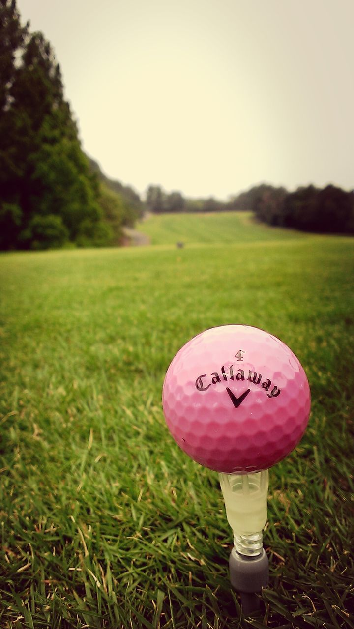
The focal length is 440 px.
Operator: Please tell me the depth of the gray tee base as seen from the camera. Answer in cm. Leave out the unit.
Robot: 13.0
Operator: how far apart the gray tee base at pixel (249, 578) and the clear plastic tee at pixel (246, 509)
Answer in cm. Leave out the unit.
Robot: 2.0
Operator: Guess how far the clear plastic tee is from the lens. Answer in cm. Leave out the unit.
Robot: 12.9
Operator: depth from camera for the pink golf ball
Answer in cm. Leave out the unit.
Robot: 12.8
